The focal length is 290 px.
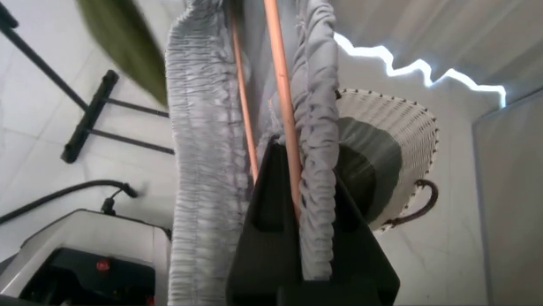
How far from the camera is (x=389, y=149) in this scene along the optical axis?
91.5cm

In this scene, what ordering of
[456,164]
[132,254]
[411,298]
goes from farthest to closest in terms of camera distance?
[456,164]
[411,298]
[132,254]

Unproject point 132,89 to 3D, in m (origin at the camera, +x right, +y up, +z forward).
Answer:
(-0.569, 0.260, 1.155)

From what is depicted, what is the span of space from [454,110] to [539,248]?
2.110ft

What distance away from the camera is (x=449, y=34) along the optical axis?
117.3cm

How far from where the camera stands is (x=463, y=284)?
3.481 ft

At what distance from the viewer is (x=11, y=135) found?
1046 millimetres

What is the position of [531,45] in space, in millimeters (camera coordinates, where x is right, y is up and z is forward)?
(1051, 433, 1133)

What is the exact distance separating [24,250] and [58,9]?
1.079m

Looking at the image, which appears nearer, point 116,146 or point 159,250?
point 159,250

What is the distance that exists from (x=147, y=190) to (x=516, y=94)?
1.595 meters

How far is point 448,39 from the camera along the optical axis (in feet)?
3.925

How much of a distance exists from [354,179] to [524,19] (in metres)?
0.868

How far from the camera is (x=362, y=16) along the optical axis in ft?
3.948

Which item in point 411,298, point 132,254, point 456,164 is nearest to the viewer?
point 132,254

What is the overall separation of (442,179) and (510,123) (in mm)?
346

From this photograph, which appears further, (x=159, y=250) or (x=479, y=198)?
(x=479, y=198)

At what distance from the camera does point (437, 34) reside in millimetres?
1187

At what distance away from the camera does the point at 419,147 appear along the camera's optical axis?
784 mm

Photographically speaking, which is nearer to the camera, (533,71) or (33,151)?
(33,151)

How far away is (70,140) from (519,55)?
1.856 m

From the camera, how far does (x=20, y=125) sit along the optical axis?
3.486 feet

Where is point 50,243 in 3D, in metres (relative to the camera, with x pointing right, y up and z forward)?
(-0.567, -0.233, 0.716)
